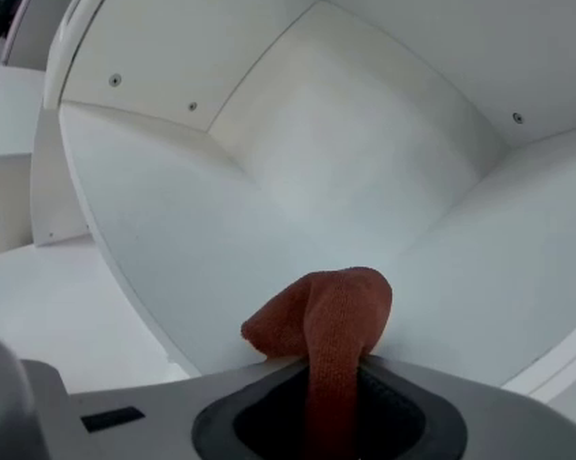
Looking through the camera, pixel 298,93 is about 28.7 cm away.
Looking at pixel 402,132 and pixel 421,407, the camera sits closer to pixel 421,407.
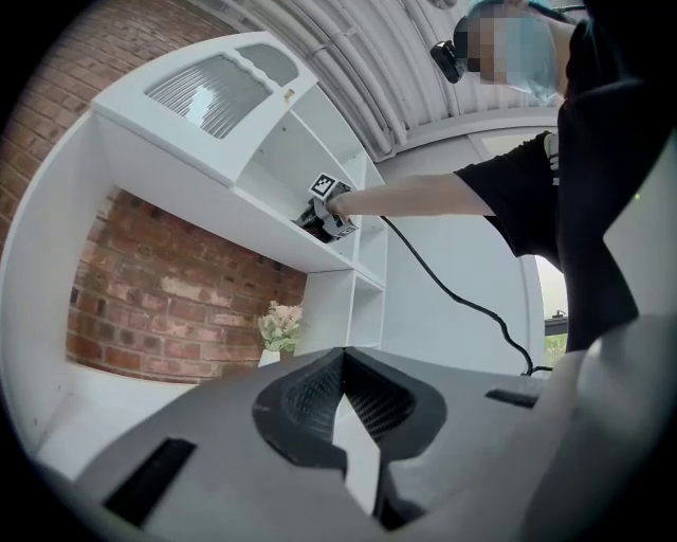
Looking through the camera, pixel 430,142 is about 119.6 cm away.
Looking at pixel 259,277 and pixel 351,199, the camera sits closer to pixel 351,199.
